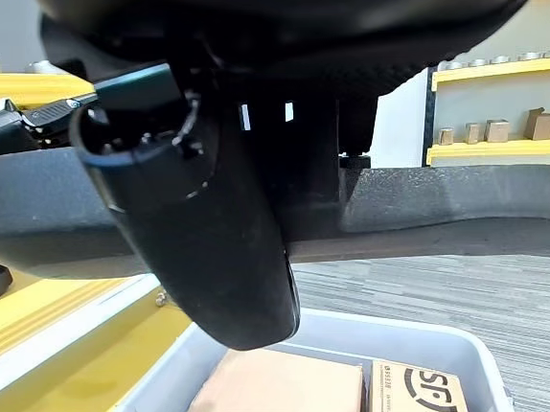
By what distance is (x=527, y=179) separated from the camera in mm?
85

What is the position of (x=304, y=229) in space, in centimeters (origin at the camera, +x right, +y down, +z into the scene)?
(0.9, 0.7, 8.3)

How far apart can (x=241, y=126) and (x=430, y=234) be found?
0.06 metres

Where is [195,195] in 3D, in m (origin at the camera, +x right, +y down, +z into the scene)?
(-0.016, -0.002, 0.059)

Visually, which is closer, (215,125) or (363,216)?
(215,125)

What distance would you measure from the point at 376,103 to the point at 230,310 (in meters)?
0.07

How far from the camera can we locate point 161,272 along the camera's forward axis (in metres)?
0.07

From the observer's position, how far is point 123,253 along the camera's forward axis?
0.09 metres

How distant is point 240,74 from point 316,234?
0.05 meters

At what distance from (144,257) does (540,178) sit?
0.11 meters

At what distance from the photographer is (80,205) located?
0.278ft

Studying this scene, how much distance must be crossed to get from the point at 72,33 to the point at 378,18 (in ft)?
0.16

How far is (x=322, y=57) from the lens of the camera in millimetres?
51

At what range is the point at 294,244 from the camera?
0.09 m

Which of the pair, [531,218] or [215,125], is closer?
[215,125]

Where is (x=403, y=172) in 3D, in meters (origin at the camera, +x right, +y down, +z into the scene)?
(0.040, -0.010, 0.089)

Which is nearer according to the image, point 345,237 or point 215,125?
point 215,125

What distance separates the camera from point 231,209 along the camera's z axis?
6.4 cm

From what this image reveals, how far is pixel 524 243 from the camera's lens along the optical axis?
0.289ft

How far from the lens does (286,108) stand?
7.4 centimetres

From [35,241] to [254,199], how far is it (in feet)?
0.23
